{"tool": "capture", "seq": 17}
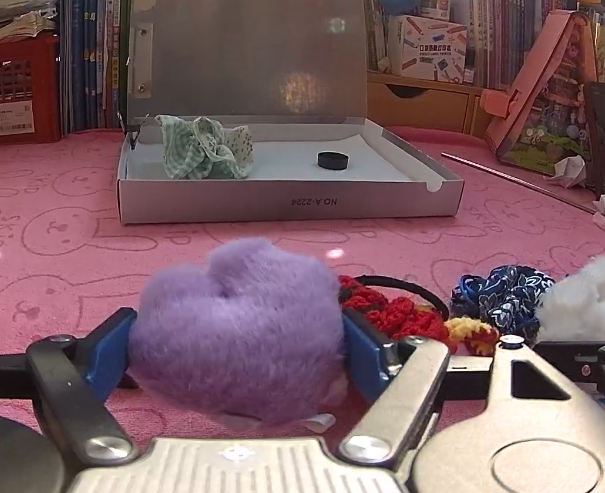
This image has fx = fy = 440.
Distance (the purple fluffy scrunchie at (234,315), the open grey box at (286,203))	0.221 meters
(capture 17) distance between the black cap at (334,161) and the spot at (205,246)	0.214 meters
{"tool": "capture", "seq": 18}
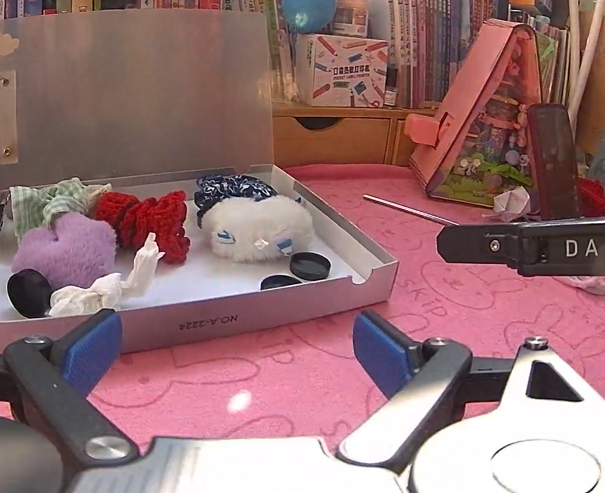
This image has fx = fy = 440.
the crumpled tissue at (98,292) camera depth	0.252 meters
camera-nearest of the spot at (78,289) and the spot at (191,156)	the spot at (78,289)
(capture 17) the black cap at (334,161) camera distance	0.463 meters
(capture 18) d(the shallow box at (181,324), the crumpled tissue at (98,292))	0.057 meters
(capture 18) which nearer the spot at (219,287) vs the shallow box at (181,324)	the shallow box at (181,324)
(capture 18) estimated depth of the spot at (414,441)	0.068 meters
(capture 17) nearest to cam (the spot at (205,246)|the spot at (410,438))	the spot at (410,438)
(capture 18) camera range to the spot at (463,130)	0.506 meters
